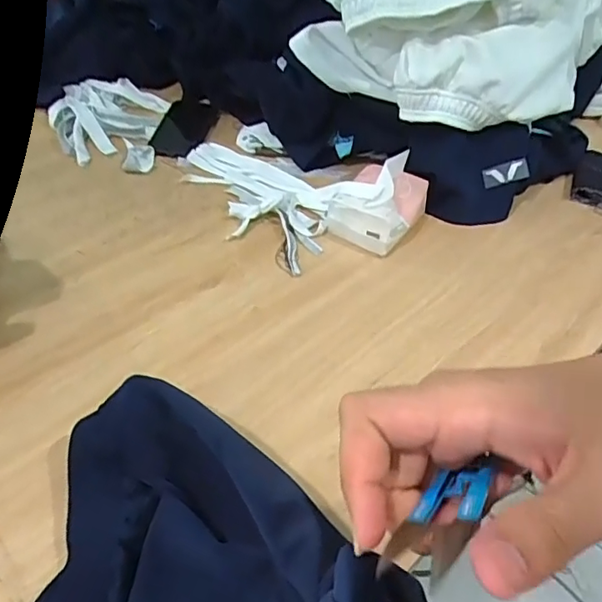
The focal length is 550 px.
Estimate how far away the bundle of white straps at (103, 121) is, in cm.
87.4
